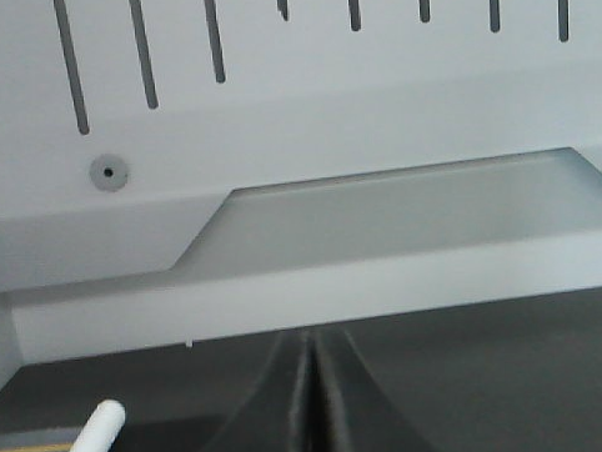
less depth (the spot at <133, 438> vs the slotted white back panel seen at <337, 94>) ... the spot at <133, 438>
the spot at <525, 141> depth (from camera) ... 90.4 centimeters
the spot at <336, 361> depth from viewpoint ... 10.1 centimeters
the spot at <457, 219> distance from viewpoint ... 94.0 centimeters
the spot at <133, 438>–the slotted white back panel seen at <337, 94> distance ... 51.7 centimeters
